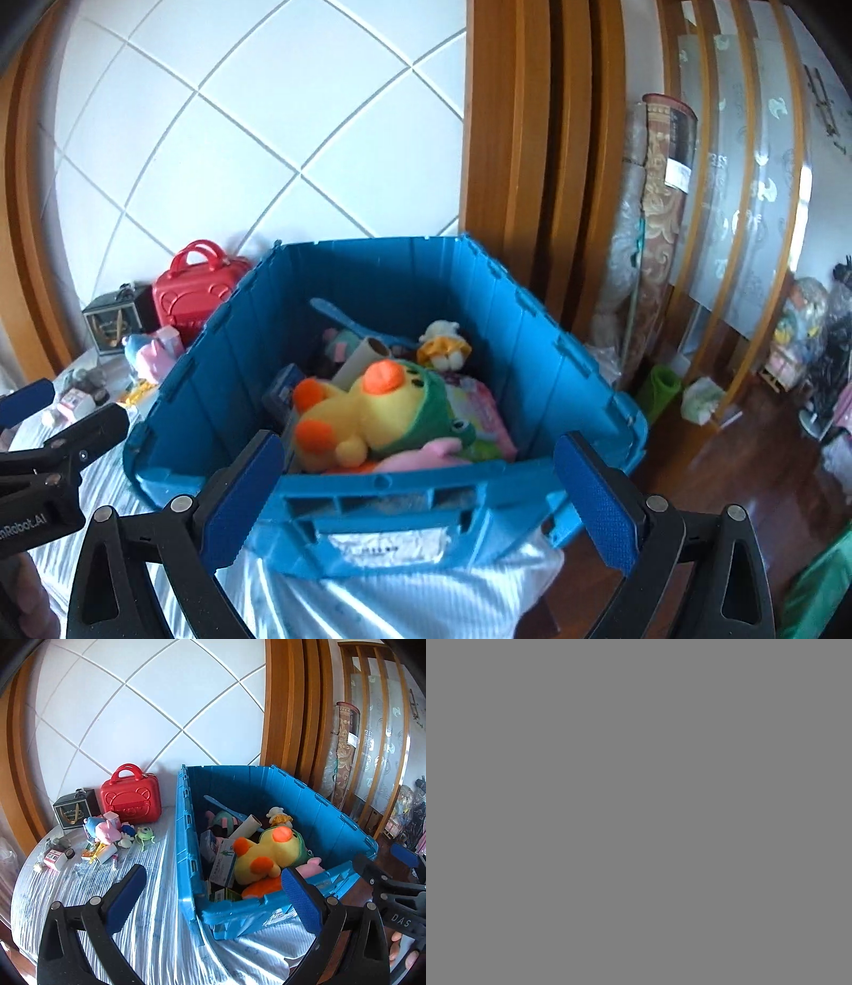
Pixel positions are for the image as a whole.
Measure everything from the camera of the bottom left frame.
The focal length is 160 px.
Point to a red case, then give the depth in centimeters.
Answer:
[131, 796], 67.0 centimeters

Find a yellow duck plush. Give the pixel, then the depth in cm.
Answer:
[269,852], 32.1 cm

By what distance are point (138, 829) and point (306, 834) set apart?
71.4cm

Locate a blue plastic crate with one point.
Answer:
(332, 820)

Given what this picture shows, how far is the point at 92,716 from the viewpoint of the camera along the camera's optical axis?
0.538 meters

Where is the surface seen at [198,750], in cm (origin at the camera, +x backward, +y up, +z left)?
(-80.8, 36.2, 7.8)

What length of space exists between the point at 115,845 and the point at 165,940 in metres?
0.474

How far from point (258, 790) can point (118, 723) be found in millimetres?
768

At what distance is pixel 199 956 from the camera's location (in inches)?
12.03

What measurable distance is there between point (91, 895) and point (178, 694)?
0.938m

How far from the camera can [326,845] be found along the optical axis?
37.4cm

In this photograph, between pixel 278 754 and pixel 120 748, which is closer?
pixel 120 748

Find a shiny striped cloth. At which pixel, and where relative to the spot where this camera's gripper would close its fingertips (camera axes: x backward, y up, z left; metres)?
(149,905), offset (-0.293, -0.231, 0.194)

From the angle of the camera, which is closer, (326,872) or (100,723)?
(326,872)

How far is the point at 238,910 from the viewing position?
6.43 inches

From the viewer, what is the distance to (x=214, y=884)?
387mm

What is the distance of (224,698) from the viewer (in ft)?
2.234

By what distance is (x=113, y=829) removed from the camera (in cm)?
58.2

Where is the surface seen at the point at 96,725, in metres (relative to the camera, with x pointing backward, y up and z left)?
(-0.574, 0.477, 0.594)

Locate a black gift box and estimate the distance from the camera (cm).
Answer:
(73, 809), 65.3 cm

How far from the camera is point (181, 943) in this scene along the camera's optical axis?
0.333m

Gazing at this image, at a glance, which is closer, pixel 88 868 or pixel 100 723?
pixel 88 868
